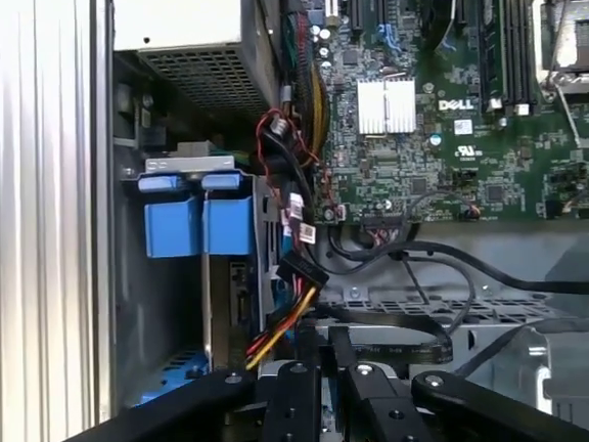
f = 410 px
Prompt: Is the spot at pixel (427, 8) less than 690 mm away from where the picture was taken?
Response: Yes

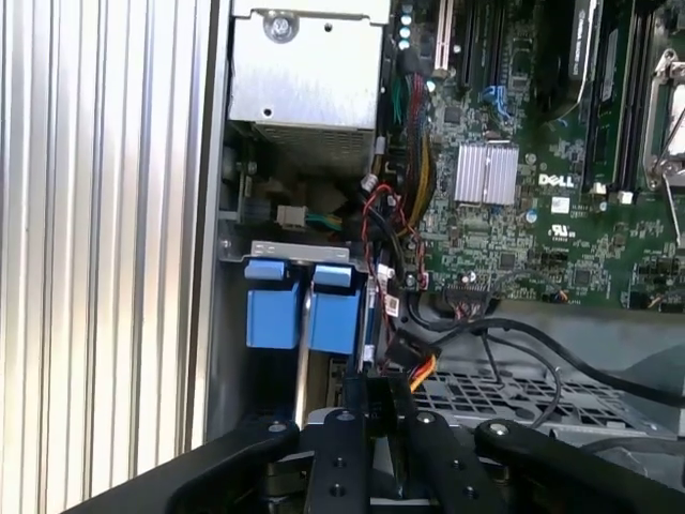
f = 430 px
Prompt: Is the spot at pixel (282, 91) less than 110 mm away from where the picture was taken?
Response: No

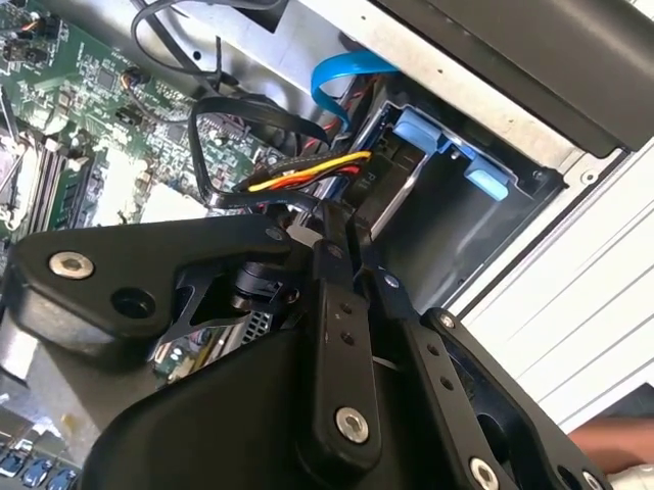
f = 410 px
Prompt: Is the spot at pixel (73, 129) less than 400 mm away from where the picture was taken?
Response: Yes

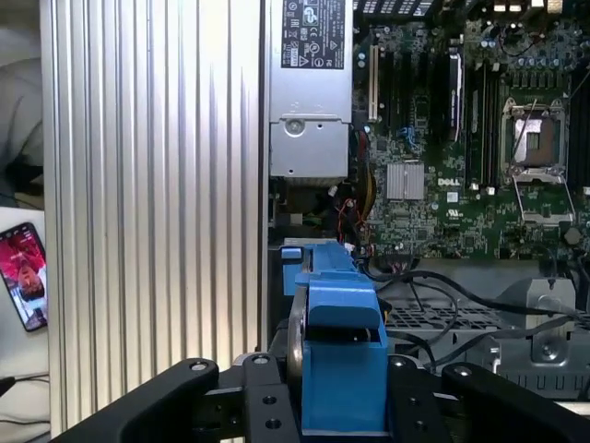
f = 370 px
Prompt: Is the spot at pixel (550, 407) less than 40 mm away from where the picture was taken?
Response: No

